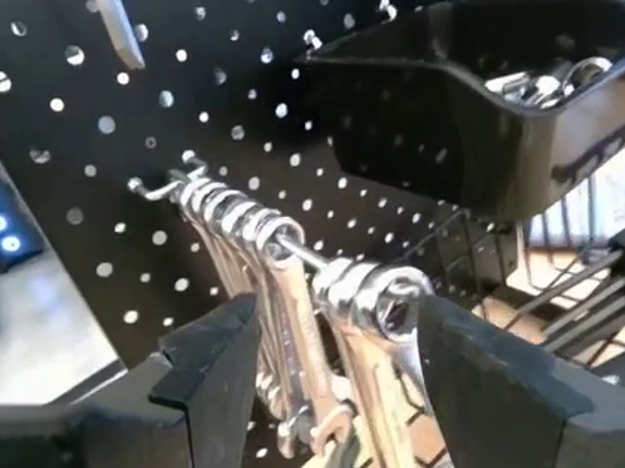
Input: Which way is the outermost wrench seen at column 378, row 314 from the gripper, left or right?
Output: right
